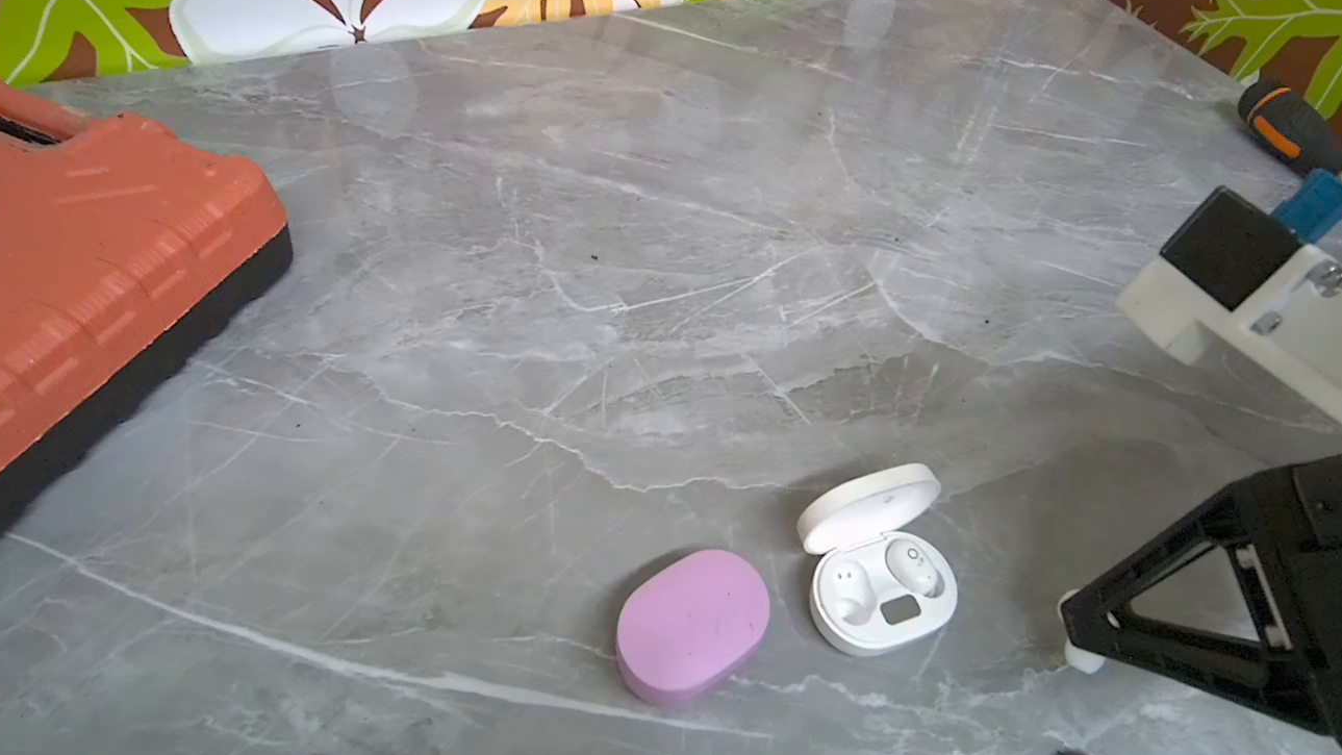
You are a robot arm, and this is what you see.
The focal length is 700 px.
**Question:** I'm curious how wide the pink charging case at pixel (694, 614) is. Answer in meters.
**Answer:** Around 0.042 meters.

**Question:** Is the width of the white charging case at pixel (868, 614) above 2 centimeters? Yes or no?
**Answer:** Yes.

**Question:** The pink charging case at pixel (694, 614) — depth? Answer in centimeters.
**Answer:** Around 25.2 centimeters.

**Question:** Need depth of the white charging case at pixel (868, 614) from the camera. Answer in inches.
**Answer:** Around 10.5 inches.

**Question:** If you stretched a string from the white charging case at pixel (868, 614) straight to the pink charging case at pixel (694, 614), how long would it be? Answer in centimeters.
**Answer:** Around 6.9 centimeters.

